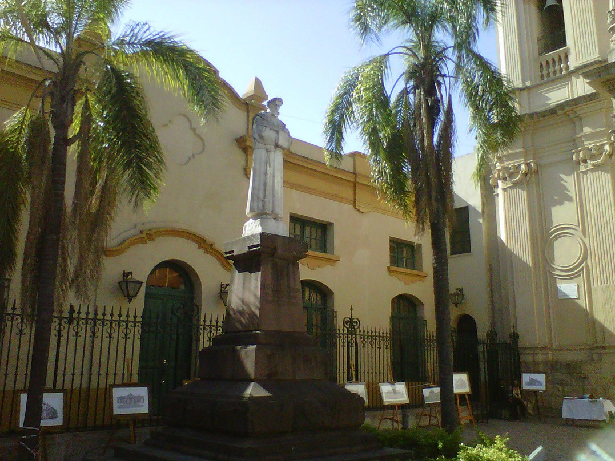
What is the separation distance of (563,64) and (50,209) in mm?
14522

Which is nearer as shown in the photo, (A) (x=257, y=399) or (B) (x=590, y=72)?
(A) (x=257, y=399)

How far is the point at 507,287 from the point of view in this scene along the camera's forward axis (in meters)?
17.7

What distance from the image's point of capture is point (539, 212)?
16.8 metres

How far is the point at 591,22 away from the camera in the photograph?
16285 millimetres

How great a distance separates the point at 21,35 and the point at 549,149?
44.7 feet

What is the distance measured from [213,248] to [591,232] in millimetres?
9793

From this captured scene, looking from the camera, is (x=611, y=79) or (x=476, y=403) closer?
(x=611, y=79)

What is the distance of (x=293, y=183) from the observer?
633 inches

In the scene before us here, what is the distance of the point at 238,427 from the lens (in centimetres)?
652

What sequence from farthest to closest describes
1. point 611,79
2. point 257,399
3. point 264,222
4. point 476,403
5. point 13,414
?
point 476,403
point 611,79
point 13,414
point 264,222
point 257,399

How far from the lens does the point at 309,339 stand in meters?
7.93

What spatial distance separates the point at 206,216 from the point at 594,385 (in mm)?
10399

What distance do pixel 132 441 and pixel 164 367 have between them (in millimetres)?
3281

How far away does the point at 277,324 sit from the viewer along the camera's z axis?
25.1 ft

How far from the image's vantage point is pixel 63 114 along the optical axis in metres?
8.63

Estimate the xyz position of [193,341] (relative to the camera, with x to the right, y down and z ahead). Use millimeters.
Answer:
(-2500, 2443, 13124)

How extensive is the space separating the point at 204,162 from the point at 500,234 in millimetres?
9587

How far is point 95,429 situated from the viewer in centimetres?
1012

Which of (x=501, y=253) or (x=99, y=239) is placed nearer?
(x=99, y=239)

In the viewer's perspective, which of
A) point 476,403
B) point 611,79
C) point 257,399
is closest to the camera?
point 257,399

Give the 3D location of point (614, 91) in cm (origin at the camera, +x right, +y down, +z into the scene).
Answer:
(649, -296, 1264)

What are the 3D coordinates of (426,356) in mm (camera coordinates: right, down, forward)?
(3315, 3514, 16658)
